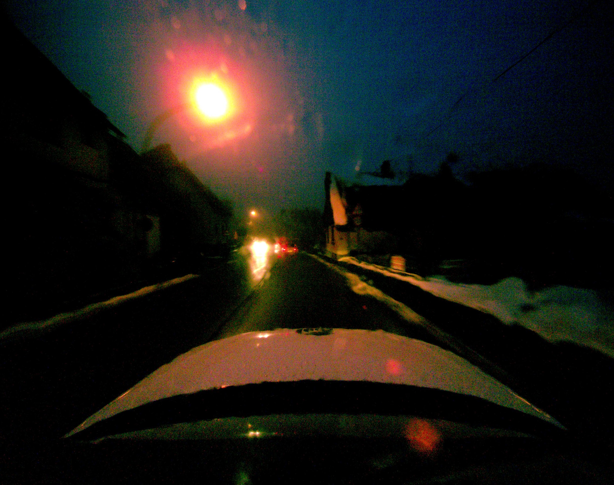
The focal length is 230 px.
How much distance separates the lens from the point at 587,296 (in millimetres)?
6527

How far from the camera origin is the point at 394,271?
897cm

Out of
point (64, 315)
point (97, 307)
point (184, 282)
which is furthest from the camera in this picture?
point (184, 282)

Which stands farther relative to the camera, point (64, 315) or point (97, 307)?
point (97, 307)

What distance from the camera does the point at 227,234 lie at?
23287 millimetres

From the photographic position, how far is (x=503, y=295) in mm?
6099

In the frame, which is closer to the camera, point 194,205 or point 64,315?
point 64,315

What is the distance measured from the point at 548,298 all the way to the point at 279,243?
3552 centimetres

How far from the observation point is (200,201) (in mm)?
22937

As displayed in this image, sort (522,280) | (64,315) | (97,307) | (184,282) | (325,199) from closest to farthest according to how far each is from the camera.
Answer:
1. (64,315)
2. (97,307)
3. (522,280)
4. (184,282)
5. (325,199)

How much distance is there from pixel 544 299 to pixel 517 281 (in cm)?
152

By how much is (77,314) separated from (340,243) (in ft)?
44.5

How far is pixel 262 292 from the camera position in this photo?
23.3 ft

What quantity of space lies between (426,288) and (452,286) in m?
0.70

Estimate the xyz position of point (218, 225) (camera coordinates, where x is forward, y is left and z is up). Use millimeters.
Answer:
(22974, 9314, 1530)

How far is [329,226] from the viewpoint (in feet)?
66.9

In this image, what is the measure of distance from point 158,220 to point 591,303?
18539mm

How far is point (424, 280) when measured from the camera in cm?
704

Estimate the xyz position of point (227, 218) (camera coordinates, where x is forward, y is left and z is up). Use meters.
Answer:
(23.23, 8.47, 2.30)

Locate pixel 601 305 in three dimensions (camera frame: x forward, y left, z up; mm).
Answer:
(5288, -6686, -1460)

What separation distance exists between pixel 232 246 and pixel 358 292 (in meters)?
19.0

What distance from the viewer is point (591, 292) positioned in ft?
22.4

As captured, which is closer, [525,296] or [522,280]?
[525,296]
